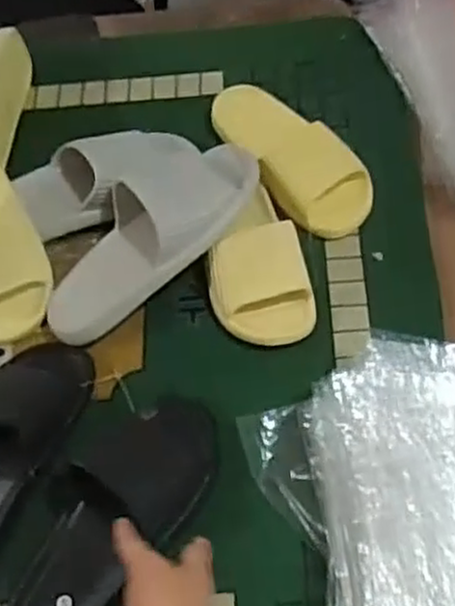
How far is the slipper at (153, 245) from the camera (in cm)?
77.7
